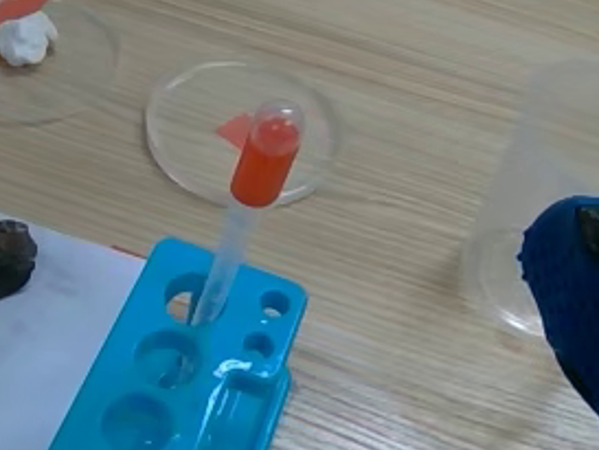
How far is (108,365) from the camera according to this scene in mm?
235

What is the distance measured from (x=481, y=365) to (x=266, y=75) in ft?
0.584

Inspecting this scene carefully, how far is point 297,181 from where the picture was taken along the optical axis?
38.6 cm

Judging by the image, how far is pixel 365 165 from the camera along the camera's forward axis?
0.399 meters

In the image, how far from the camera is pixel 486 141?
423 millimetres

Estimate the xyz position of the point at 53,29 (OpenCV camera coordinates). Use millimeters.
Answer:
(-119, -94, 407)

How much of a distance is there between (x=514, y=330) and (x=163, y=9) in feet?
0.792

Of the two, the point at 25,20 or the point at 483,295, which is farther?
the point at 25,20

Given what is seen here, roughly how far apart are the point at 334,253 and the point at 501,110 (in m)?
0.134

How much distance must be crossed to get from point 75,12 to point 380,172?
0.178 m

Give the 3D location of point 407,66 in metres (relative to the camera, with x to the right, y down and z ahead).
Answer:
(0.056, -0.082, 0.449)

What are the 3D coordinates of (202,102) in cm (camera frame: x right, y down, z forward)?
(-4.6, -5.9, 40.8)

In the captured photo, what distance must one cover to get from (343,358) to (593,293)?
236 mm

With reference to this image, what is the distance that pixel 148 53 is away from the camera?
0.424 meters

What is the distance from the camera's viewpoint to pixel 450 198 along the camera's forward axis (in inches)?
15.57

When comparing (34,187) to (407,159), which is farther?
(407,159)

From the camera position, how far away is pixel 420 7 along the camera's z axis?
1.580 feet

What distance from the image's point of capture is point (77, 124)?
0.387m

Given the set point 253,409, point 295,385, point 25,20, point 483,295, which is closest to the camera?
point 253,409

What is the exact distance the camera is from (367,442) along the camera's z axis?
314 millimetres

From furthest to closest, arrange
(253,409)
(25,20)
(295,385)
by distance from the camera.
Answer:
(25,20), (295,385), (253,409)

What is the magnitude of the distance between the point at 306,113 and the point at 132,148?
8.6 cm

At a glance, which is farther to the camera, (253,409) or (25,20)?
(25,20)
